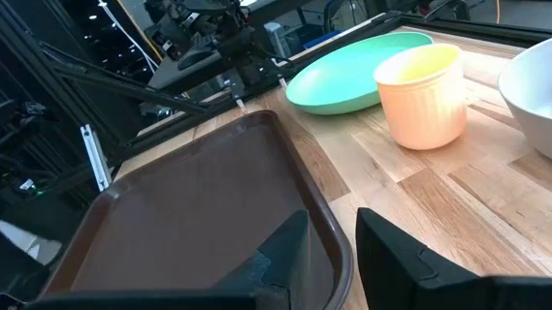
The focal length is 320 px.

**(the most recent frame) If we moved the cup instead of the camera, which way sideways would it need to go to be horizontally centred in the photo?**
left

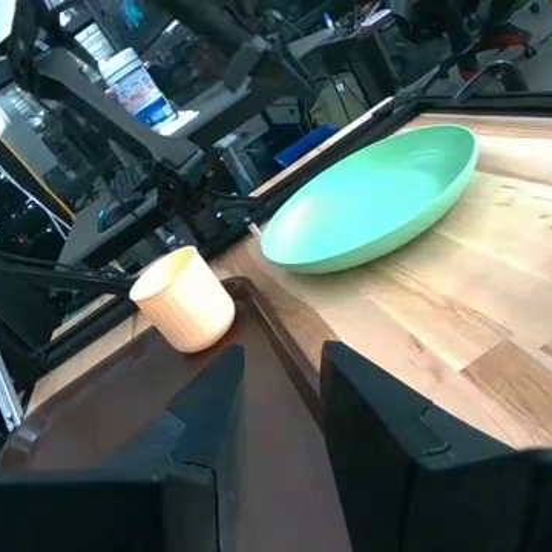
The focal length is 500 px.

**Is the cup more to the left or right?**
left

